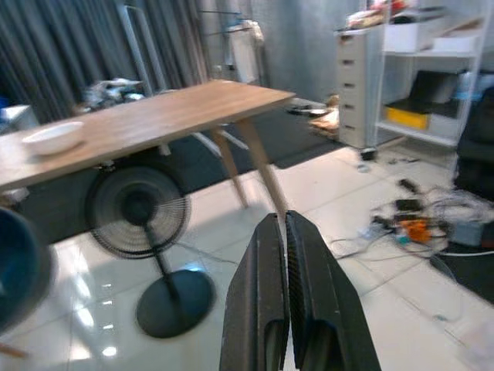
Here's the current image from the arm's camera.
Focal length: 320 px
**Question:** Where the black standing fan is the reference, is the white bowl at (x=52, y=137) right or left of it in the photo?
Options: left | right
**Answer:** left

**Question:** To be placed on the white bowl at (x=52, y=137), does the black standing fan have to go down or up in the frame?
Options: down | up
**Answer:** up

